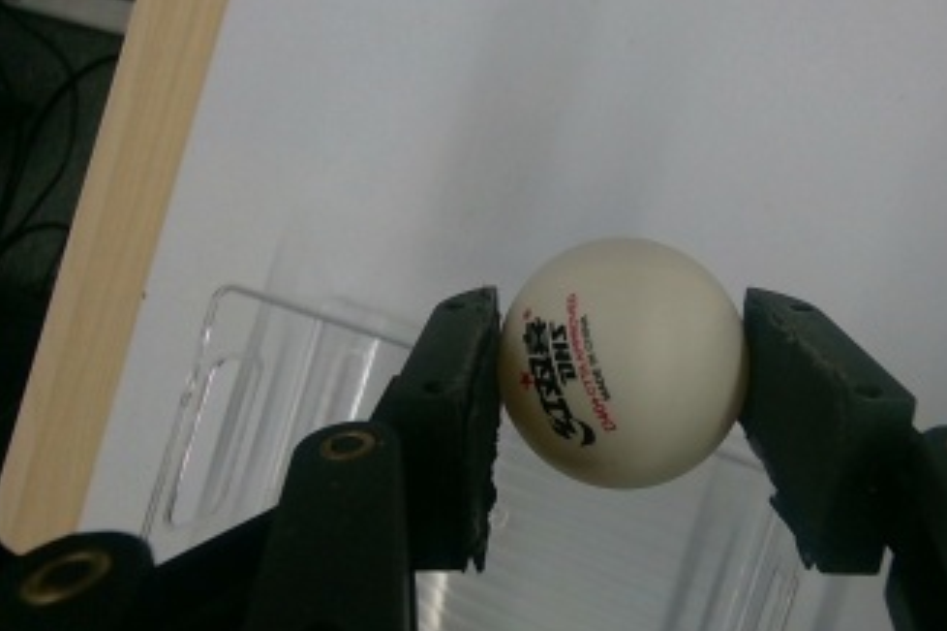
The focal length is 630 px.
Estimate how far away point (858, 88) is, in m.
0.288
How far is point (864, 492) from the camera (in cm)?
7.0
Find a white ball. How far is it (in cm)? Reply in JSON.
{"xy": [623, 344], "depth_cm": 8.1}
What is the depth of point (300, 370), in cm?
35.6
